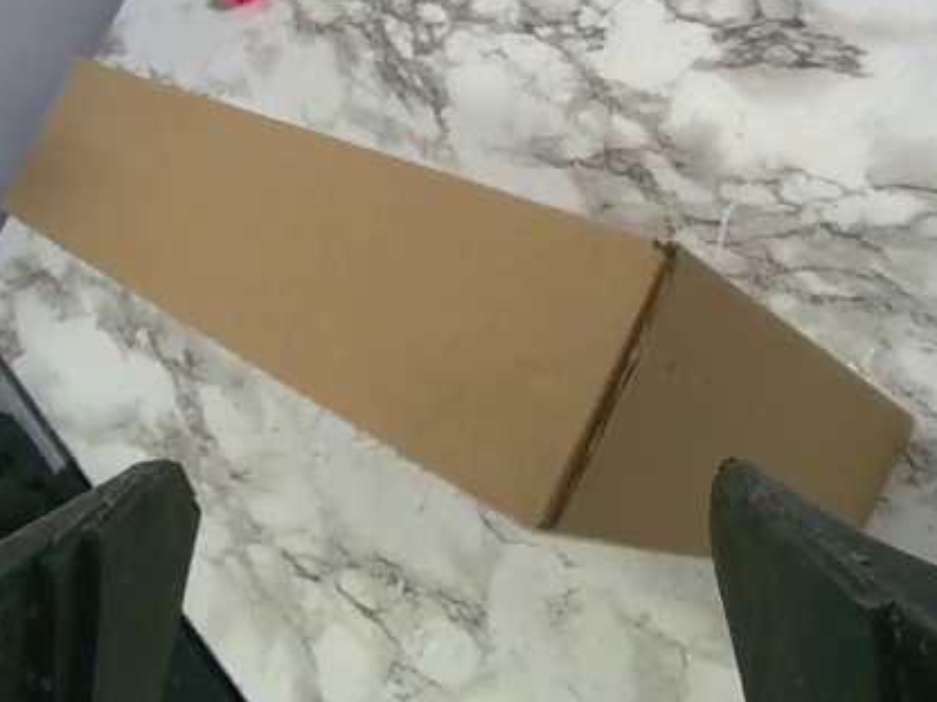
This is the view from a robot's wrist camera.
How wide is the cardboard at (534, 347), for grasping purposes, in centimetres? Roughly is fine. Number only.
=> 6
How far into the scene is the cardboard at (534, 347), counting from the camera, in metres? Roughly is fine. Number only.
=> 0.19
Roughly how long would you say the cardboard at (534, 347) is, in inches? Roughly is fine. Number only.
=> 12
